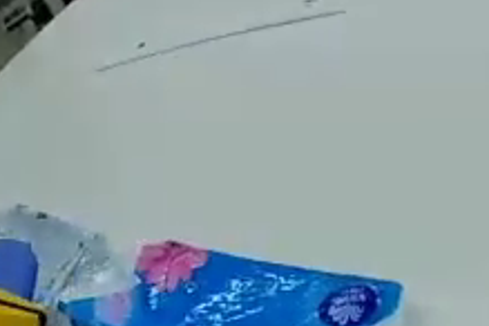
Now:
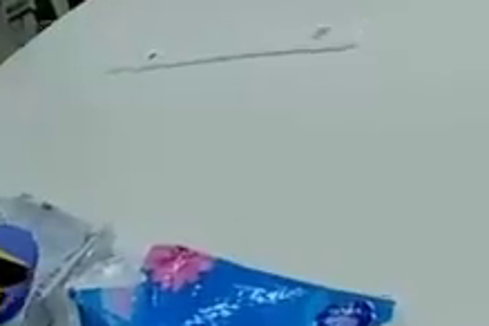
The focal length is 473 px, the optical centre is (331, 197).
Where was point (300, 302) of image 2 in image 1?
[299, 292]
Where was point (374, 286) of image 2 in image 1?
[376, 268]
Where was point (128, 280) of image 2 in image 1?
[121, 284]
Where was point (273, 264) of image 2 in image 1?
[269, 252]
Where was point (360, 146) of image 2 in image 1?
[356, 117]
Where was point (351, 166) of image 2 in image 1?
[347, 139]
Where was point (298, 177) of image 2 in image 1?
[292, 157]
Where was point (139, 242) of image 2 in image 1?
[131, 242]
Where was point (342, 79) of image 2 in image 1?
[334, 47]
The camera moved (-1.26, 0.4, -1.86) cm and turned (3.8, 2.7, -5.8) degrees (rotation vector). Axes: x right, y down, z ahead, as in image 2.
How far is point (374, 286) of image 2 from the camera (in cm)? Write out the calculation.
Same point in image 1: (376, 268)
Lens distortion: small
With the camera's turn undone = (376, 268) rotated by (-3.8, -2.7, 5.8) degrees = (345, 303)
Disparity in x = 345 − 374 = -29 px
Pixels from centre = 345 − 331 = 14 px
Depth = (focal length × move right − pixels from centre × move ahead) / disparity = (473 × (-1.26) − 14 × (-1.86)) / (-29) = (-595.98 − (-26.04)) / (-29) = -569.94 / (-29) = 19.7 cm
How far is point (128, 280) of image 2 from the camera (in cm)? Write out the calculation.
Same point in image 1: (121, 284)
Lens distortion: too large to triangulate
Estimated depth ≈ 20.4 cm
